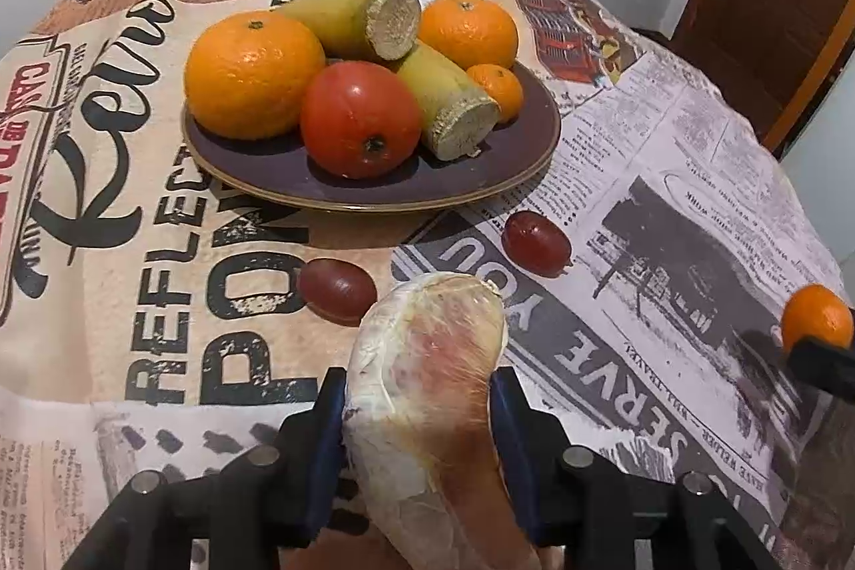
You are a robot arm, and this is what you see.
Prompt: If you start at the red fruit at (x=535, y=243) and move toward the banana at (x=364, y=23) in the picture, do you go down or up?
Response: Up

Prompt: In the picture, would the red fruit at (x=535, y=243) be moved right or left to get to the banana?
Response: Left

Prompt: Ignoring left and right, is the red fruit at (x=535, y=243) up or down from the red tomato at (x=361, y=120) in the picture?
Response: Down

